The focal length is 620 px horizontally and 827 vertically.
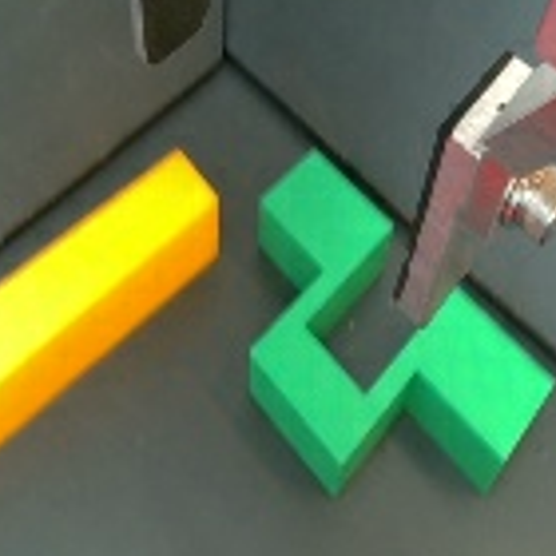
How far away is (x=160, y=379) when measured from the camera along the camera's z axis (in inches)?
12.90

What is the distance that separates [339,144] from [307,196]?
0.062 meters

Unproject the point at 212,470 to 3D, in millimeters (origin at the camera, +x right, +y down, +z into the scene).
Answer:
(-33, 71, 307)

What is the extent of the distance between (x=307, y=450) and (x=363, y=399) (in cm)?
3.3

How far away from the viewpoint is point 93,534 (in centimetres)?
28.9

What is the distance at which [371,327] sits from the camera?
0.350 m

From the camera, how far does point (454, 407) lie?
0.297m

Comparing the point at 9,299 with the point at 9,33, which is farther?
the point at 9,33

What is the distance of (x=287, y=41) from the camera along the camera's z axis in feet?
1.369

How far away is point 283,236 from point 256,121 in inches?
3.96

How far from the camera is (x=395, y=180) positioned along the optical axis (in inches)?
15.06

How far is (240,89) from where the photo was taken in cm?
43.4

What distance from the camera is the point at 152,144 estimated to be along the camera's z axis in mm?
405

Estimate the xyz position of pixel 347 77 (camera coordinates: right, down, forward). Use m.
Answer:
(0.044, -0.096, 0.396)

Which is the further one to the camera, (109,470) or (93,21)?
(93,21)

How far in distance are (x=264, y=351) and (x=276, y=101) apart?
173 mm

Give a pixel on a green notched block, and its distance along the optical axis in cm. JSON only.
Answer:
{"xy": [335, 411], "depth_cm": 29.2}
